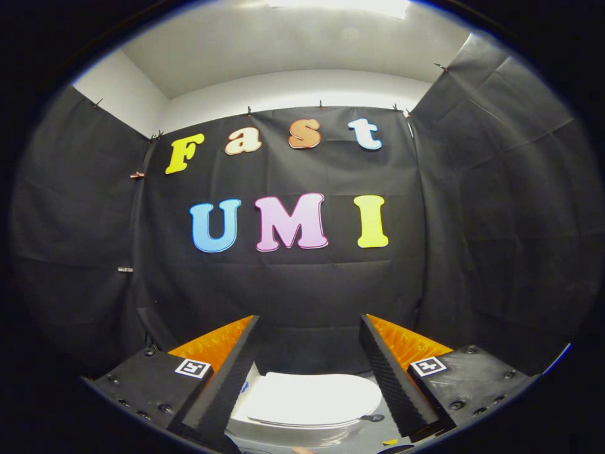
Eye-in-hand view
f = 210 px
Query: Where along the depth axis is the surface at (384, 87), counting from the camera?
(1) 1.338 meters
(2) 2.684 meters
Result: (1)
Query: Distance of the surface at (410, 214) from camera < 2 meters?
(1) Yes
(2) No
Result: (1)
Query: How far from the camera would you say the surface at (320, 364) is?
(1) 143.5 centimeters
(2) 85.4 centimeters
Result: (2)
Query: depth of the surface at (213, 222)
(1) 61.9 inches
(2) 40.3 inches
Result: (2)
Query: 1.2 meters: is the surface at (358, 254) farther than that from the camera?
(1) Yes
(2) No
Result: (2)
